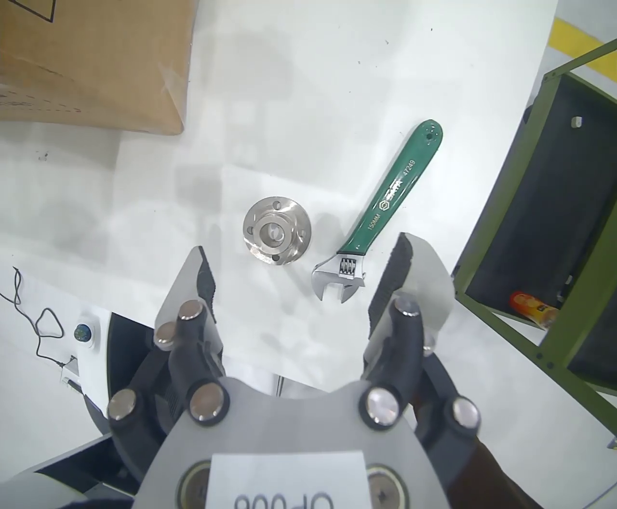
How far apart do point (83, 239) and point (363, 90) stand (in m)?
0.29

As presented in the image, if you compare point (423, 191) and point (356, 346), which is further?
point (356, 346)

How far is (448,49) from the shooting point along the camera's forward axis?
14.9cm

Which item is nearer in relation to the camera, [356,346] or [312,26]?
[312,26]

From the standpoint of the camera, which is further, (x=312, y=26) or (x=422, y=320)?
(x=312, y=26)

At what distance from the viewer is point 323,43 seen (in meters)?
0.16

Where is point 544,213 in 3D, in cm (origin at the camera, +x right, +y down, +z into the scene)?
(69.0, -8.9, 58.8)

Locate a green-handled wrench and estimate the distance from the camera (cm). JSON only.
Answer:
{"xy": [385, 213], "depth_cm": 17.0}

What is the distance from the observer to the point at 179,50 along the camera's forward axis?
0.16m

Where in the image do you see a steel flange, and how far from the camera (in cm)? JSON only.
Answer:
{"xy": [276, 236], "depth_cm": 18.1}

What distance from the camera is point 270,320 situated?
0.697 ft

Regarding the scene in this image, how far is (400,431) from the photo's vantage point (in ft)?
0.17

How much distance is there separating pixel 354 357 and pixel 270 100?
0.748 feet

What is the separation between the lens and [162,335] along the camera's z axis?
7.7 centimetres

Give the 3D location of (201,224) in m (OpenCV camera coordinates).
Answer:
(-0.085, -0.018, 0.202)

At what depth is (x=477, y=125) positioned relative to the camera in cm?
15.7

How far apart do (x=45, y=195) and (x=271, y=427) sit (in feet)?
1.02

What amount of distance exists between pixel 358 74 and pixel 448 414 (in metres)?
0.20

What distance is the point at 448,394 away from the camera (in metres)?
0.07
